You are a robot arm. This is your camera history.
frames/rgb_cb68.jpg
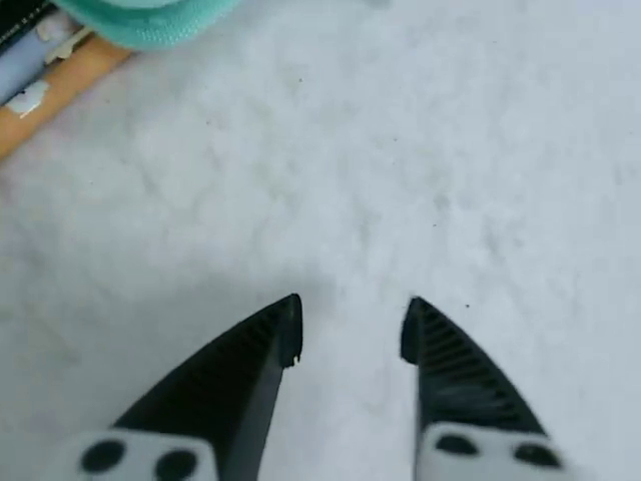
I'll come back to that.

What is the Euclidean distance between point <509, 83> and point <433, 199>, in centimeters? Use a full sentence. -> The Euclidean distance from point <509, 83> to point <433, 199> measures 7.4 centimetres.
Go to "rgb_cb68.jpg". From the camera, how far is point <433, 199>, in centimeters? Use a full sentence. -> From where the picture was taken, point <433, 199> is about 18.7 centimetres away.
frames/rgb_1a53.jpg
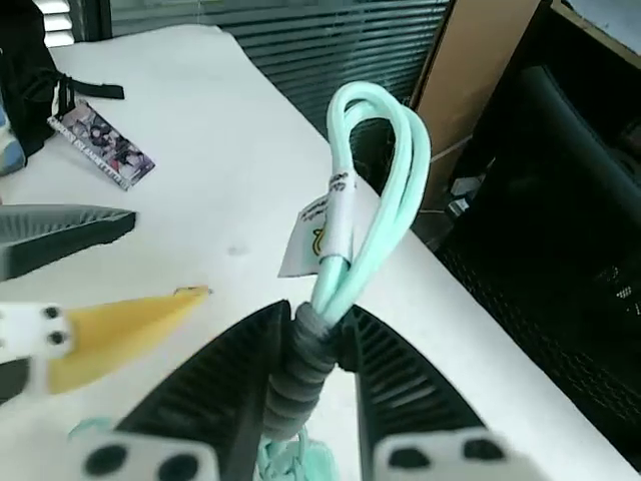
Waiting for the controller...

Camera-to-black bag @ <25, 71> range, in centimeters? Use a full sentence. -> The black bag @ <25, 71> has a depth from the camera of 43.7 centimetres.
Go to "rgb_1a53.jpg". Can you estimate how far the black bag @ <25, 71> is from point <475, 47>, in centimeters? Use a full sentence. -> Point <475, 47> and the black bag @ <25, 71> sit about 100.1 centimetres from each other.
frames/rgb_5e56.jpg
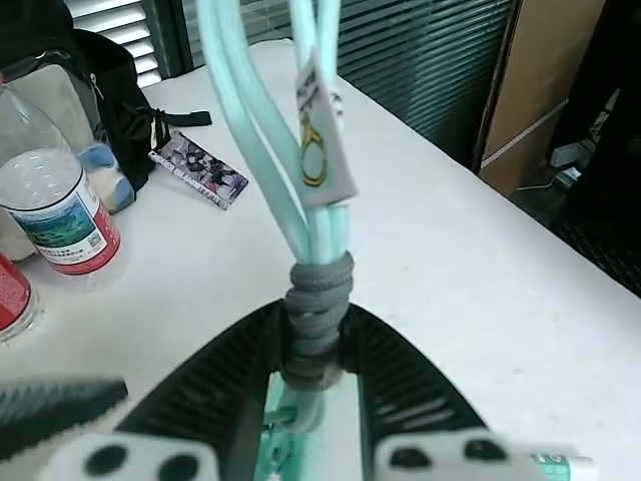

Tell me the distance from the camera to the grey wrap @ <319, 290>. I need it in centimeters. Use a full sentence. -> In camera coordinates, the grey wrap @ <319, 290> has a depth of 12.4 centimetres.
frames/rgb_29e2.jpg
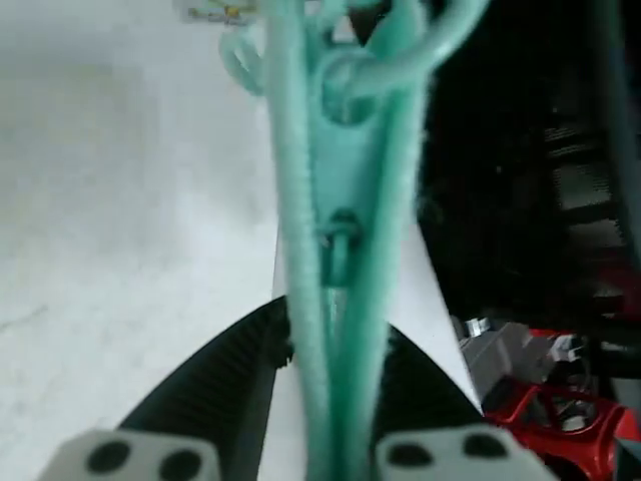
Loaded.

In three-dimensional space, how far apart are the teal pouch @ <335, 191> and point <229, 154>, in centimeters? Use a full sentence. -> distance from the teal pouch @ <335, 191> to point <229, 154> is roughly 28.9 centimetres
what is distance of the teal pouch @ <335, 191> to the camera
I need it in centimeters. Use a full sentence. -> The range from the camera to the teal pouch @ <335, 191> is 9.6 centimetres.
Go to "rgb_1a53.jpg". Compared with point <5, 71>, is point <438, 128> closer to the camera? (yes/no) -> no
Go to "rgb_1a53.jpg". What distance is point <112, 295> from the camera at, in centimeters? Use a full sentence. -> Point <112, 295> appears at a camera distance of 42.6 centimetres.
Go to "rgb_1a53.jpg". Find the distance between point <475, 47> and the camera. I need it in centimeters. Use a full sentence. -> The estimated depth of point <475, 47> from the camera is 112.4 centimetres.
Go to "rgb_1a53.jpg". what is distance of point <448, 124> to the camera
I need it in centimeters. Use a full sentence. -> Measured from the camera, point <448, 124> is 135.2 centimetres away.
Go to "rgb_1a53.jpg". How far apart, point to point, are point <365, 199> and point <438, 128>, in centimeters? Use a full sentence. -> The Euclidean distance from point <365, 199> to point <438, 128> measures 81.5 centimetres.
